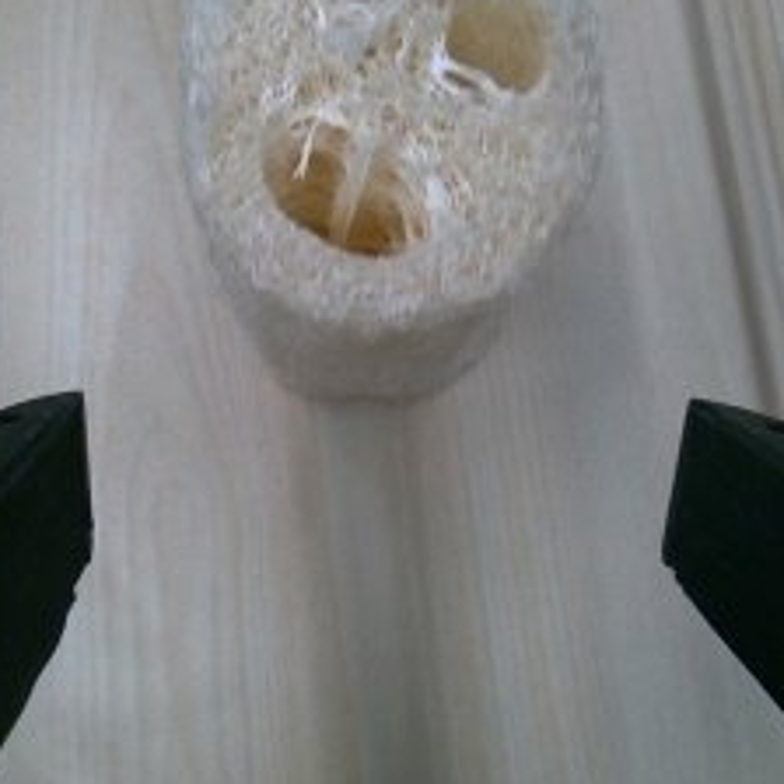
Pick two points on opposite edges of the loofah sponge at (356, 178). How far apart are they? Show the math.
Physical span: about 5.4 cm
Edge pixels: (190, 178), (589, 178)
Span in the image = 589 - 190 = 399 px
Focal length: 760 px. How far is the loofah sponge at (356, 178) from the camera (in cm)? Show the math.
Distance = focal length * physical span / span in the image = 760 * 5.4 / 399 = 10.3 cm
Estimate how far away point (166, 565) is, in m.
0.173
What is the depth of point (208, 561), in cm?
17.3
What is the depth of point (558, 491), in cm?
17.0
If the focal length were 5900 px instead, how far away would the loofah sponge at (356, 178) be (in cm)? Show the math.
Distance = focal length * physical span / span in the image = 5900 * 5.4 / 399 = 79.8 cm
